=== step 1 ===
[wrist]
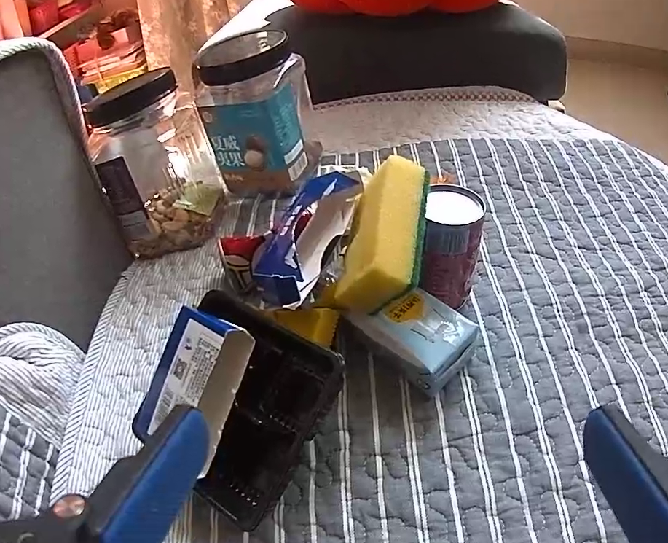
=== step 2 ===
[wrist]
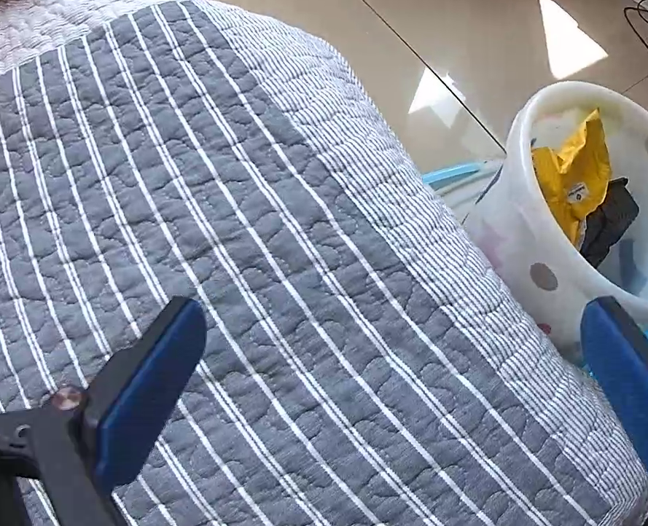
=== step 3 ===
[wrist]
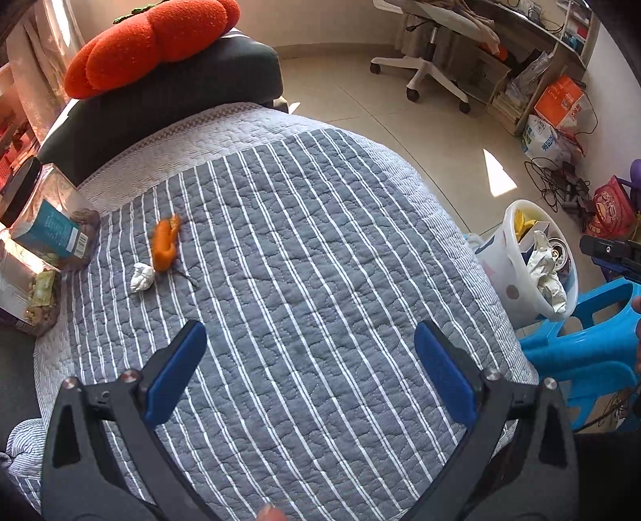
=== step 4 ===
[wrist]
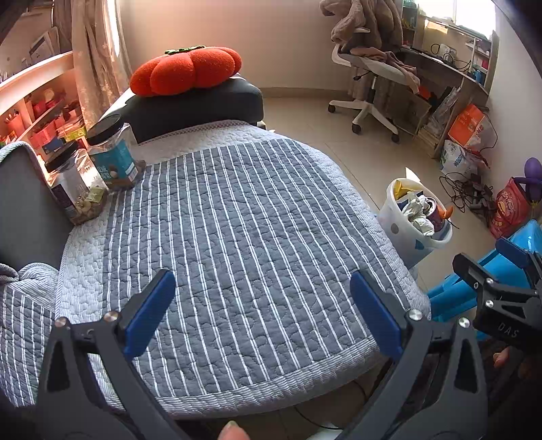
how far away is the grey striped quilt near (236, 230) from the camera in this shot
35 centimeters
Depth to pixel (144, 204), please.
38 centimeters
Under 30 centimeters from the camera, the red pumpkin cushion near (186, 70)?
no
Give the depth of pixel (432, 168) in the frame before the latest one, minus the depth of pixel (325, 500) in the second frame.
52 centimeters
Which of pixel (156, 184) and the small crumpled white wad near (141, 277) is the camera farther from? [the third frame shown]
pixel (156, 184)
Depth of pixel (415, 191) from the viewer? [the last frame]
38 centimeters
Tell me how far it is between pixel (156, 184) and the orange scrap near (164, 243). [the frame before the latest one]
11 centimeters
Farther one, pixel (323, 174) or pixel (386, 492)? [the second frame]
pixel (323, 174)
